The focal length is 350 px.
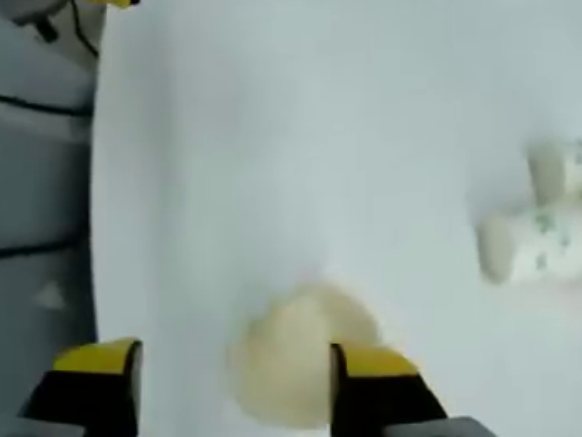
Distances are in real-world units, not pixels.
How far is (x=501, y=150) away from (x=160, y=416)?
370 mm

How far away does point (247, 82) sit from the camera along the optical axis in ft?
0.935

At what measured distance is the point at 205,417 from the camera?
0.224 metres

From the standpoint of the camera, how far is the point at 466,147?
0.956 ft

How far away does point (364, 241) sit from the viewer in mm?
264

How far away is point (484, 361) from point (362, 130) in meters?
0.223

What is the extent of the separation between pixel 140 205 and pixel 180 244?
4.5 centimetres

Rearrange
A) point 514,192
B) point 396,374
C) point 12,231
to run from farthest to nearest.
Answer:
point 514,192, point 12,231, point 396,374

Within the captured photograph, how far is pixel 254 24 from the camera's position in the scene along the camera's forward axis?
0.986ft

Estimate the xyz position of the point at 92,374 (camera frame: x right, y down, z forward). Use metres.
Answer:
(-0.054, 0.046, 0.082)

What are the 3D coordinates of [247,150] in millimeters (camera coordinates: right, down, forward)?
(-33, -53, 271)

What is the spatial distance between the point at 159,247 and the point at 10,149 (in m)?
0.142

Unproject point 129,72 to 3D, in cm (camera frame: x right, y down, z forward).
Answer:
(-14.5, -13.4, 27.9)

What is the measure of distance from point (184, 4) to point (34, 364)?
1.203ft

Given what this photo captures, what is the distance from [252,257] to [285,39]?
0.660ft

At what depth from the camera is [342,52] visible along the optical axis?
0.301 metres

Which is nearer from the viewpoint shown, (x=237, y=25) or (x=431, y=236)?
(x=431, y=236)

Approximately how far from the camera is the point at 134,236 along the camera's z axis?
0.815 feet

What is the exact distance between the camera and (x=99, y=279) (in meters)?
0.239

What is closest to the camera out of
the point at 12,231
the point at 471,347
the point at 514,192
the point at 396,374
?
the point at 396,374

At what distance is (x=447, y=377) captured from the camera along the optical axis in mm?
246

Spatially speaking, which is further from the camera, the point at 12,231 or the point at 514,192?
the point at 514,192

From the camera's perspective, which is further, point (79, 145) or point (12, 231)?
point (79, 145)
